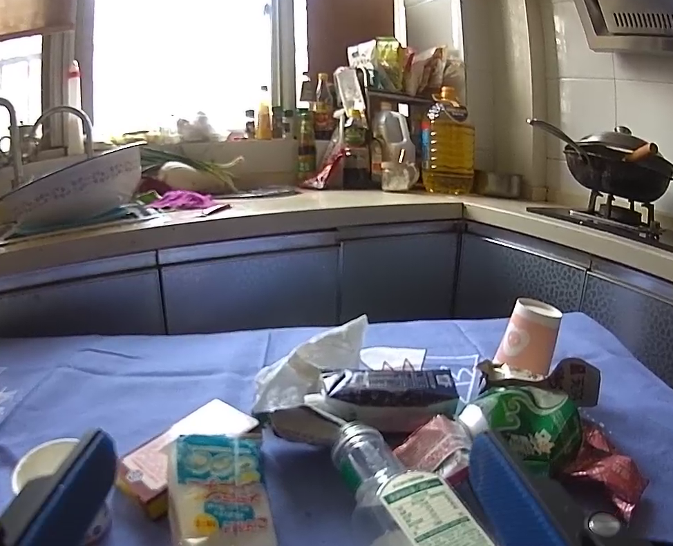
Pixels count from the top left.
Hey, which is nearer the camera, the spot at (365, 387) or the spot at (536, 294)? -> spot at (365, 387)
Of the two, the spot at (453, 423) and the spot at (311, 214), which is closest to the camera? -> spot at (453, 423)
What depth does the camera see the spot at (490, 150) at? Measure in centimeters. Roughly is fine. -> 144
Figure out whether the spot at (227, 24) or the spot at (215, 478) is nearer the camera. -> spot at (215, 478)
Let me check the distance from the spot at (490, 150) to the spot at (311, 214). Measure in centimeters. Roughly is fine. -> 91
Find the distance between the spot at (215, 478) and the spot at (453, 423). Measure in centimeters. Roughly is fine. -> 18
